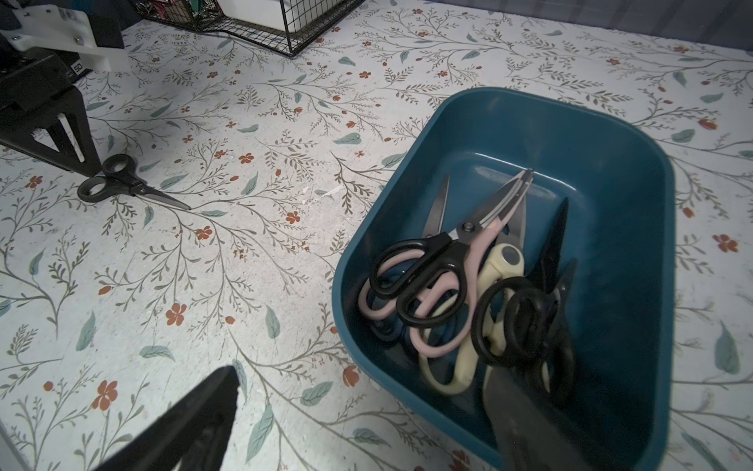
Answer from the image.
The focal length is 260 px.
Distance of the black-handled scissors seen at [537, 331] from the gripper fingertips? Report lengths in meters.
=> ~0.130 m
